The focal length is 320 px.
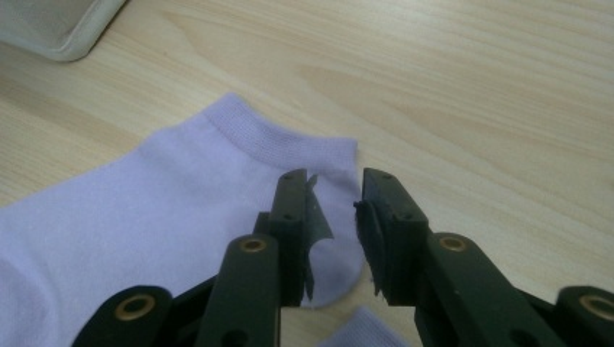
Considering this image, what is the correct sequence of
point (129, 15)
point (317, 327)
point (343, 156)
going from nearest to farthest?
point (317, 327)
point (343, 156)
point (129, 15)

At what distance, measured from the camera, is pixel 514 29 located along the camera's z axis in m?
0.160

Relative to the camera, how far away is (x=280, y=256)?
7.3cm

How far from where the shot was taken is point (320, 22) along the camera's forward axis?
0.167 metres

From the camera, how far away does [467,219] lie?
0.428 ft

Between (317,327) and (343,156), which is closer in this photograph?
(317,327)

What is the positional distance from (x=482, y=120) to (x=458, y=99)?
15 mm

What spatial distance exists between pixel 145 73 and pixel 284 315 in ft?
0.447

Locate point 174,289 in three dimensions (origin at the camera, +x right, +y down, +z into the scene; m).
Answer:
(-0.053, 0.047, 0.126)

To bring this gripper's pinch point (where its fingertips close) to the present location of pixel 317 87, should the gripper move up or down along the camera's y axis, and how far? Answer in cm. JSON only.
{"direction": "up", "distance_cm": 4.9}

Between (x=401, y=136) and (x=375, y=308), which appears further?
(x=401, y=136)

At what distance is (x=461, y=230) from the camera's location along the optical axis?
0.129m

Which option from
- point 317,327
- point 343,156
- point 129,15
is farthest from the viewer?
point 129,15

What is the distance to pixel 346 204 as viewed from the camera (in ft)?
0.390

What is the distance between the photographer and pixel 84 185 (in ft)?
0.468

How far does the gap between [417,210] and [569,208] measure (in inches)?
3.90

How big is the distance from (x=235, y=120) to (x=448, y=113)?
100mm

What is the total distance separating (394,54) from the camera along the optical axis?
158mm

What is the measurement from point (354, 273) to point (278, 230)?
6.2cm

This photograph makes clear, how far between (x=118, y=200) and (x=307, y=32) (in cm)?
12.3

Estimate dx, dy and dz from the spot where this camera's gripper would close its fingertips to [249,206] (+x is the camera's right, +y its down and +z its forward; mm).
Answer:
(-33, 8, 24)

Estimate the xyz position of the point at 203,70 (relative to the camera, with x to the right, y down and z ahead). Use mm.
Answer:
(-53, -53, 160)

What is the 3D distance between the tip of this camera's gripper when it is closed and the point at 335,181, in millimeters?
23

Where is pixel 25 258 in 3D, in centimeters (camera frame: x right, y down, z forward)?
(-11.9, 3.6, 13.3)

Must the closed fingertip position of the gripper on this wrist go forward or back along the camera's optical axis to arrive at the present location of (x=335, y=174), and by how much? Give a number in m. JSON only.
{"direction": "forward", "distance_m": 0.025}

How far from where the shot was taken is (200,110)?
0.501 ft
